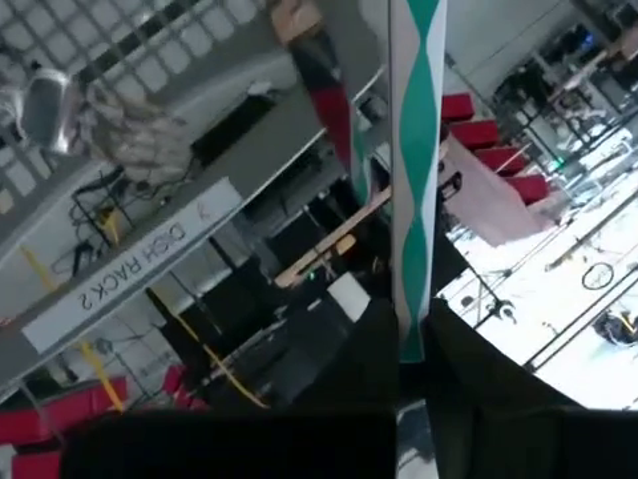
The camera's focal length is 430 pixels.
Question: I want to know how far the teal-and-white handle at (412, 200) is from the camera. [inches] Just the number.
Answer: 3.2

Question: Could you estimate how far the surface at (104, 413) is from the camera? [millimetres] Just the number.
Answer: 3154

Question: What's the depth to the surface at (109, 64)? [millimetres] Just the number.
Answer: 178

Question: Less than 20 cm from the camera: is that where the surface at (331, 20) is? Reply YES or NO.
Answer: YES

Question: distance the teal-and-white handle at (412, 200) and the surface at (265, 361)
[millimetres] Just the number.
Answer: 2511

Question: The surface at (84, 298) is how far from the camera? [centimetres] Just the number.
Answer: 17.6

